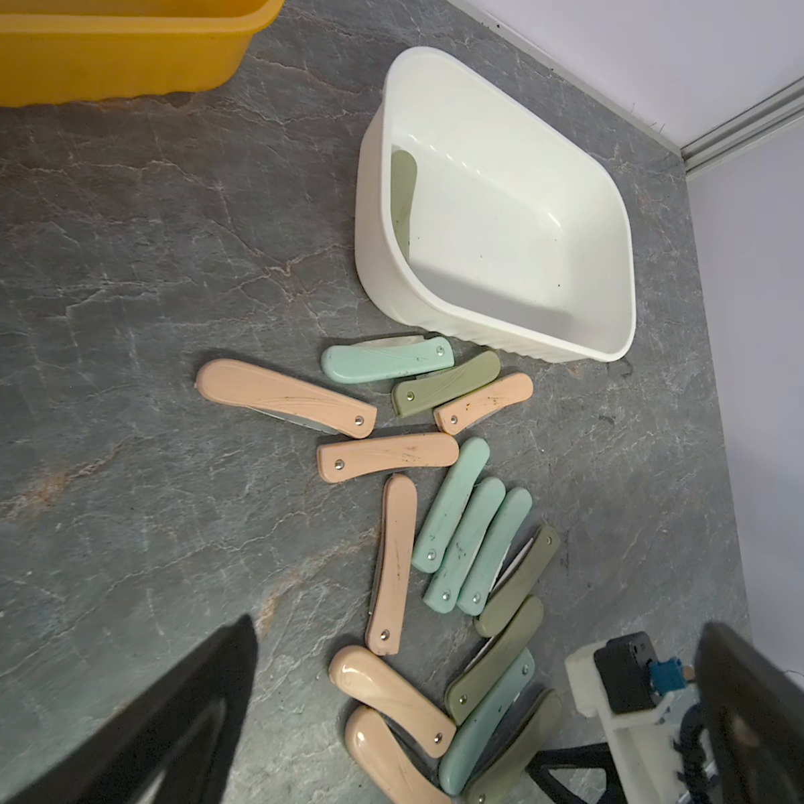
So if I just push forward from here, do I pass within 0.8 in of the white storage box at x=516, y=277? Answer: no
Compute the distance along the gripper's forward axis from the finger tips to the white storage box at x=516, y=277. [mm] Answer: 336 mm
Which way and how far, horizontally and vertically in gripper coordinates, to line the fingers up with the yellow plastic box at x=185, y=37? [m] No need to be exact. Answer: 0.12 m left / 0.13 m up
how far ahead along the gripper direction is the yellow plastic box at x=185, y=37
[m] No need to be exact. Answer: 0.18 m
